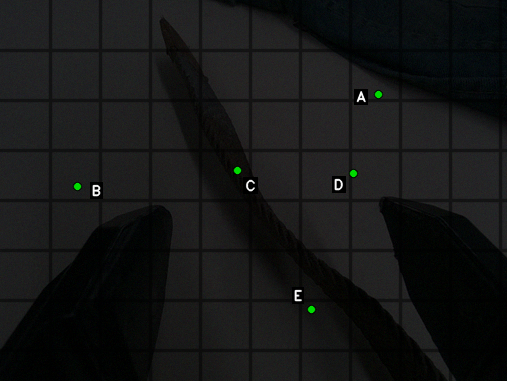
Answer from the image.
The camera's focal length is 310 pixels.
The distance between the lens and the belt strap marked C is 13 cm.
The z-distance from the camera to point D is 16 cm.
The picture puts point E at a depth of 11 cm.
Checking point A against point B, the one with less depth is point B.
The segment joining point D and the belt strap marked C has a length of 7 cm.
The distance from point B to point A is 20 cm.
